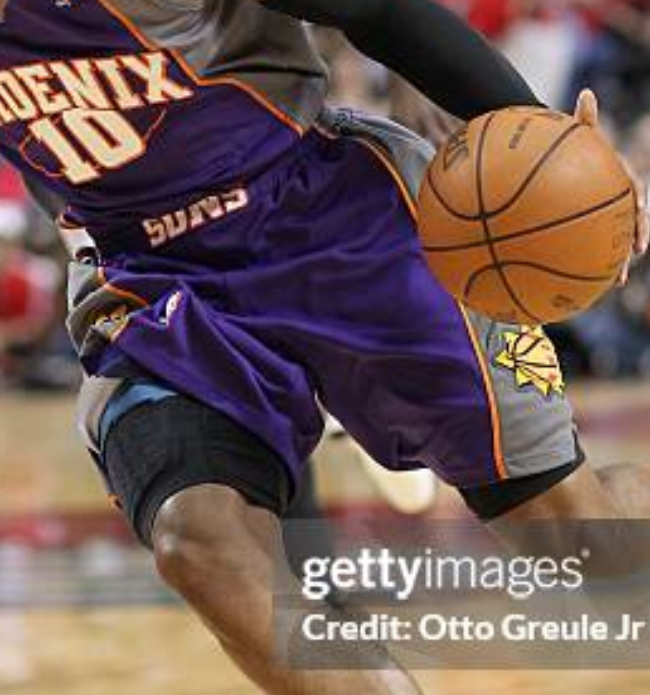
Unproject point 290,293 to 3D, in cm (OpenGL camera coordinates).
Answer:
(-5, 8, -834)

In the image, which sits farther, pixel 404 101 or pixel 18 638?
pixel 18 638

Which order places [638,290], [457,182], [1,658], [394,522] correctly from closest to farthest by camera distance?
[457,182] < [1,658] < [394,522] < [638,290]

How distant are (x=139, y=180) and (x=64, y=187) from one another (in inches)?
8.2

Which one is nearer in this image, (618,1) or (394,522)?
(394,522)

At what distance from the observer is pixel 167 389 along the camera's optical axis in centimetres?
816

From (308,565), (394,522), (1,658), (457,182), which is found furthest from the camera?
(394,522)

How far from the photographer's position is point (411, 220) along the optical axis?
850 centimetres

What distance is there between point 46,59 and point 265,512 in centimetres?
79

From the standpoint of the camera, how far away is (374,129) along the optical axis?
28.7ft

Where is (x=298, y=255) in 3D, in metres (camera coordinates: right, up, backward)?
(-0.04, 0.14, -8.40)

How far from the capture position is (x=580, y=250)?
784 centimetres

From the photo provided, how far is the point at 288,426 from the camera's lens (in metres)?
8.21

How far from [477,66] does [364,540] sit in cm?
787

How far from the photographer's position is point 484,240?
7.86 m

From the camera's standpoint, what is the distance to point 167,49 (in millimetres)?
8230

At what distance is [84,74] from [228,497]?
76 cm

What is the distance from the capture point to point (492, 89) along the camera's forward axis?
26.1 feet

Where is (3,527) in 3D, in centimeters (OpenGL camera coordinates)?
(-101, -56, -1776)

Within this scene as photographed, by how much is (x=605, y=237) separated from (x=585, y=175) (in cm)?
11

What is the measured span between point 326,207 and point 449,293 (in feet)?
1.01

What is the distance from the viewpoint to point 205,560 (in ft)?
25.0
